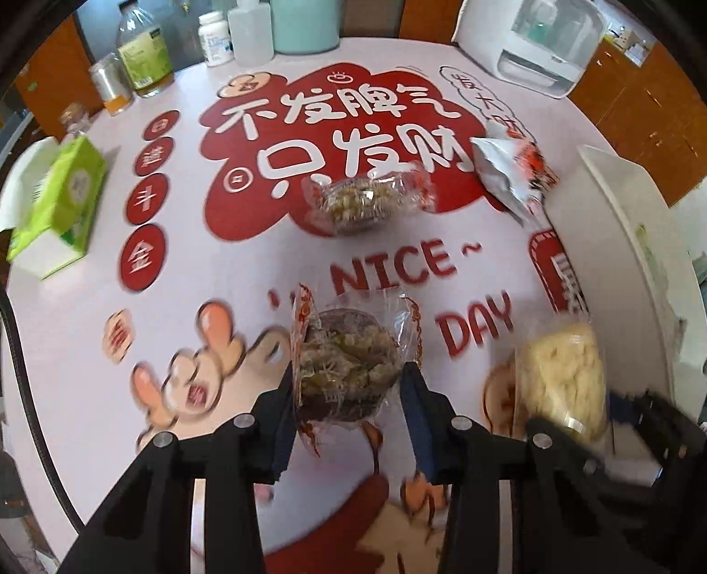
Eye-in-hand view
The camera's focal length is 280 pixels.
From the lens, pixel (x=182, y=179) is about 21 centimeters away.
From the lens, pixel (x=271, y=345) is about 17 centimeters away.
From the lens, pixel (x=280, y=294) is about 18 centimeters away.
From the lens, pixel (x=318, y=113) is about 26 centimeters away.
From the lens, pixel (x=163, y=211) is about 20 centimeters away.
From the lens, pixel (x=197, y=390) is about 15 centimeters away.
